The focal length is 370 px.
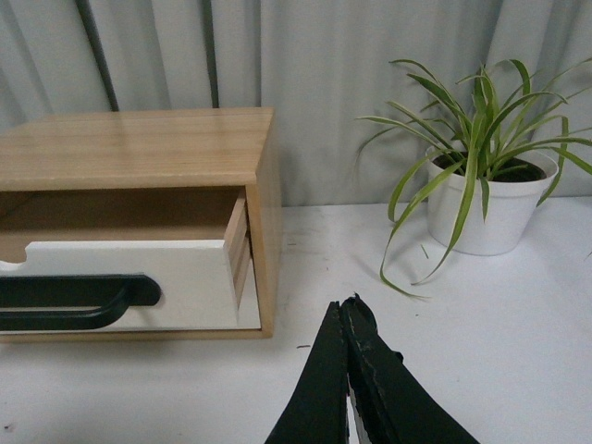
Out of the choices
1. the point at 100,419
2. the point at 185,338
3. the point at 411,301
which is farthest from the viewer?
the point at 411,301

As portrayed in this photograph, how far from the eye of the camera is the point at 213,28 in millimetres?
538

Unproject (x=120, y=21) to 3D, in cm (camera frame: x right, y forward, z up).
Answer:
(-25.5, 53.0, 29.8)

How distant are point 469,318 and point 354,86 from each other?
38.6cm

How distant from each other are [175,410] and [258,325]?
0.120 meters

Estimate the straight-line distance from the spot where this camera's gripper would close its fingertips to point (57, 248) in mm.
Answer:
235

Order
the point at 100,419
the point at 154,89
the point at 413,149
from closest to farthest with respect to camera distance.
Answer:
the point at 100,419 → the point at 154,89 → the point at 413,149

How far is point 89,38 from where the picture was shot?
0.554 metres

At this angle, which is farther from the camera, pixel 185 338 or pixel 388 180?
pixel 388 180

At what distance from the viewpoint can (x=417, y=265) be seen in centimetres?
55.2

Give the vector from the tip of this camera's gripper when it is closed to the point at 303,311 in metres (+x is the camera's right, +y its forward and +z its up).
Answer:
(0.002, 0.378, -0.088)

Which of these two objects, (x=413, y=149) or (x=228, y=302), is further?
(x=413, y=149)

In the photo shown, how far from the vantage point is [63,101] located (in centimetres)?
58.9

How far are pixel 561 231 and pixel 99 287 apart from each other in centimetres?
68.7

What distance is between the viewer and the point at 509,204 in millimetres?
503

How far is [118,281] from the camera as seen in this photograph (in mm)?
266

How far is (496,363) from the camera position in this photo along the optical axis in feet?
1.307

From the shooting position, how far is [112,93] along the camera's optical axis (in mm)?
607

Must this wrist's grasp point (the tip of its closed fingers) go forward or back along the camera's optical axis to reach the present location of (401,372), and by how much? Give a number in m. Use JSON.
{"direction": "back", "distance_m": 0.029}

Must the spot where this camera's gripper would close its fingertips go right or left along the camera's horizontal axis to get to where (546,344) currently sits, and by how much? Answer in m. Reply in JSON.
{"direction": "right", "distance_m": 0.279}

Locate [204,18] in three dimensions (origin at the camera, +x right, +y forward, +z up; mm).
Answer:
(-134, 535, 305)

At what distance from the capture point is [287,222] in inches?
26.92

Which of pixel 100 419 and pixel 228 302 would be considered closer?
pixel 228 302

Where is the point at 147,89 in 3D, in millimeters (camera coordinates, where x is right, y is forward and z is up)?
(-240, 591, 221)

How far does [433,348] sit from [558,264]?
27.6 cm

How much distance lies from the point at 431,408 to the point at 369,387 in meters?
0.012

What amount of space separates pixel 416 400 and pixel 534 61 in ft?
2.153
